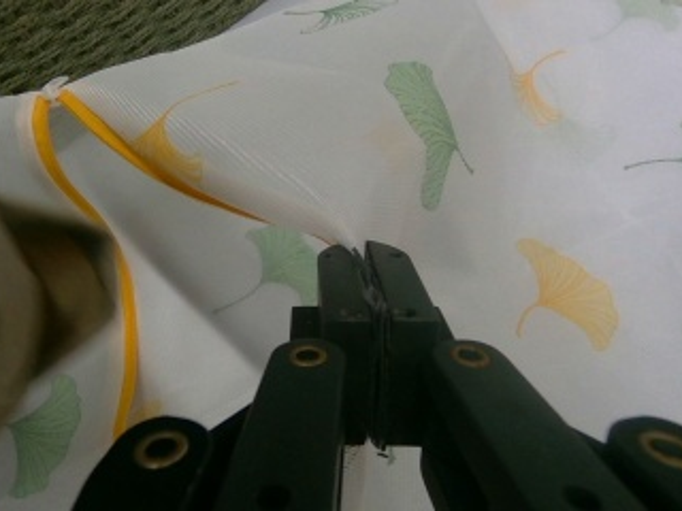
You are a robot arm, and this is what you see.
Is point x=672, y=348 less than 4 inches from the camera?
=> No
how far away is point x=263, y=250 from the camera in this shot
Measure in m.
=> 0.244 metres from the camera.
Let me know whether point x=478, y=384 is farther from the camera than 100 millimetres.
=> No
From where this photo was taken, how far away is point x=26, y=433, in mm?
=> Close to 209 millimetres.
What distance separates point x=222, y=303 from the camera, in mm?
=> Somewhere near 232 millimetres.
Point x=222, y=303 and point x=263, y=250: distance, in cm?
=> Close to 3.5 centimetres.
